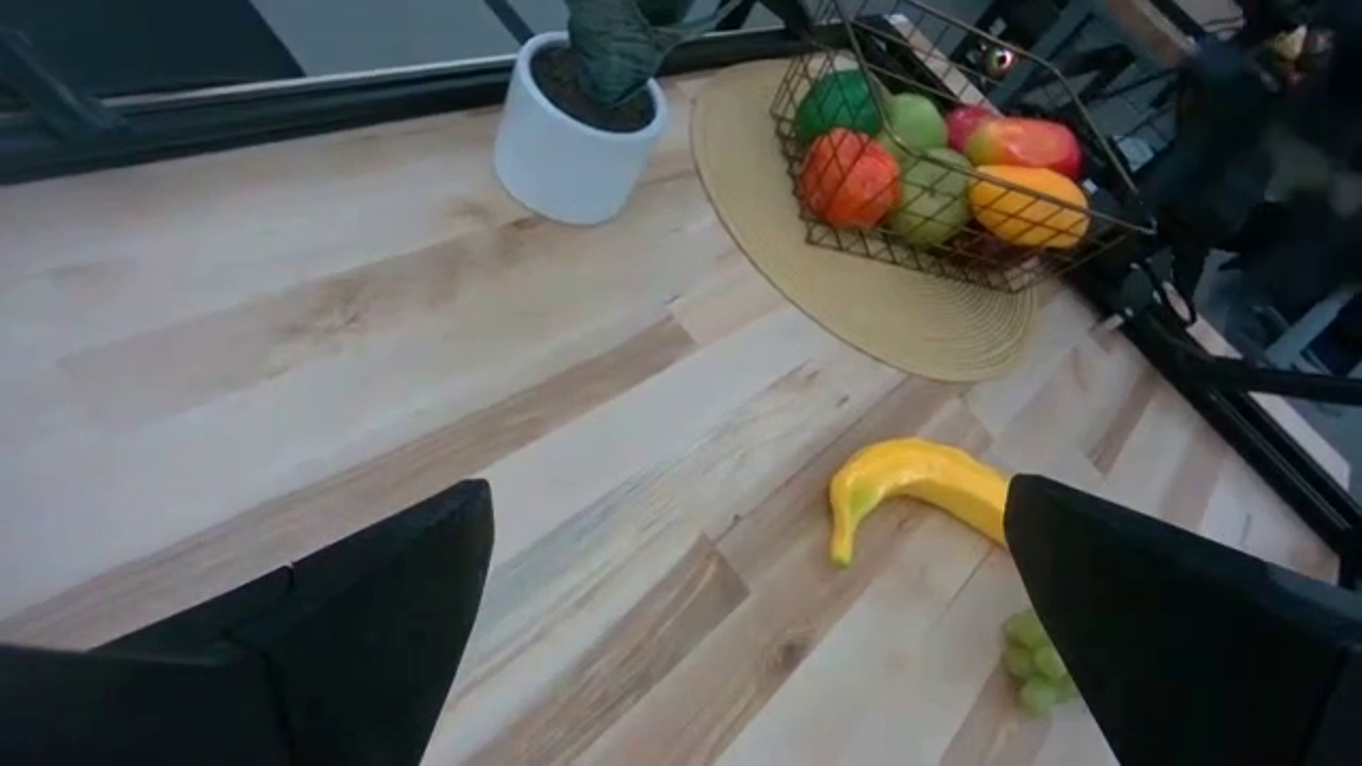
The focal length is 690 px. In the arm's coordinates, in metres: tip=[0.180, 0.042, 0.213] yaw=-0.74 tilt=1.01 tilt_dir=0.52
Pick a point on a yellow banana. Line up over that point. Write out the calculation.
Yellow banana: at (916, 490)
Going straight down, the gripper lands at: (464, 716)
Gap right in the picture ~ 0.252 m
Gap up in the picture ~ 0.146 m
Picture right, in the arm's axes = (cos(yaw), sin(yaw)) = (cos(-0.74), sin(-0.74)) = (0.738, -0.674)
Picture up, in the arm's axes = (-sin(yaw), cos(yaw)) = (0.674, 0.738)
Move = gap right * picture right + gap up * picture up = 0.252 * (0.738, -0.674) + 0.146 * (0.674, 0.738) = (0.284, -0.062) m
New position = tip + move = (0.180, 0.042) + (0.284, -0.062) = (0.464, -0.020) m
Distance to move = sqrt(0.284**2 + (-0.062)**2) = 0.291 m
Lined up already (within 0.02 m)? 0.291 >= 0.02, so no
